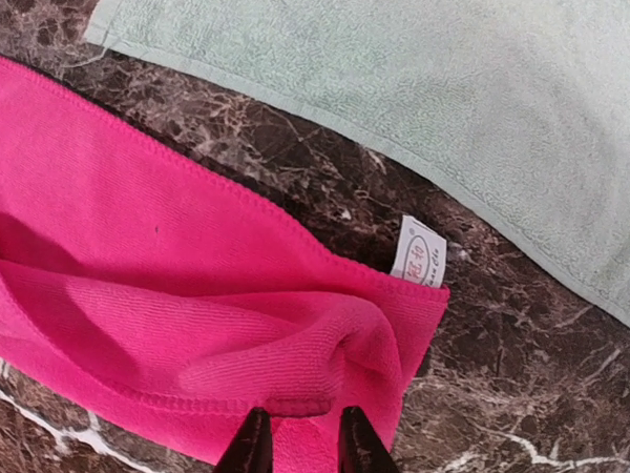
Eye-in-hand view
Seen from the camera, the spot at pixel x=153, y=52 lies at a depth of 142 millimeters.
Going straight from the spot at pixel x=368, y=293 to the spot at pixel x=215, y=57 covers 124 millimeters.
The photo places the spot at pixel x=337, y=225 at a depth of 156 millimeters.
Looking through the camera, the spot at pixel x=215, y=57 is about 145 millimeters away.
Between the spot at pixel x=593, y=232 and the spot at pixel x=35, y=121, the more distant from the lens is the spot at pixel x=593, y=232.
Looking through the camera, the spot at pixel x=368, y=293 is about 147 millimeters away.
